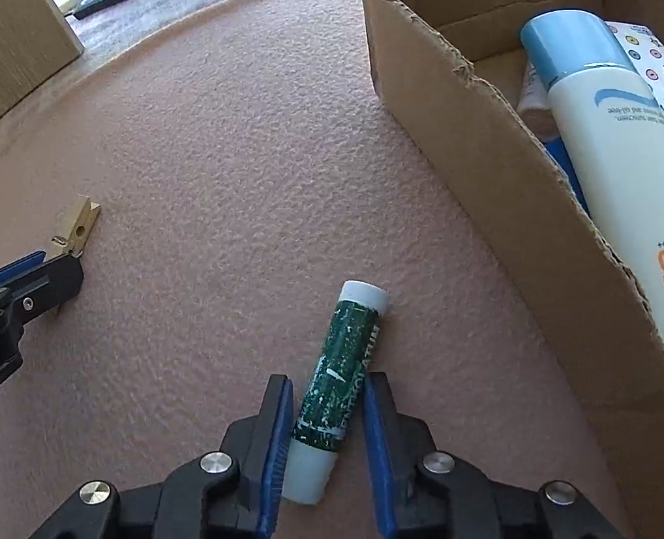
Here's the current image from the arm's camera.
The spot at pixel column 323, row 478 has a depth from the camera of 109 mm.
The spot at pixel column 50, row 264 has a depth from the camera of 140 mm.
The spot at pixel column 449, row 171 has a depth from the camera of 133 mm.
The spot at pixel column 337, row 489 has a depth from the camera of 116 mm.
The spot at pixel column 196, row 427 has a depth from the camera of 130 mm.
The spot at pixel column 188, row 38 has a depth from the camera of 208 mm.
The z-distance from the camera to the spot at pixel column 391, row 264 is 139 mm.
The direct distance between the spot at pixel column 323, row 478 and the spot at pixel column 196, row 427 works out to 51 mm.
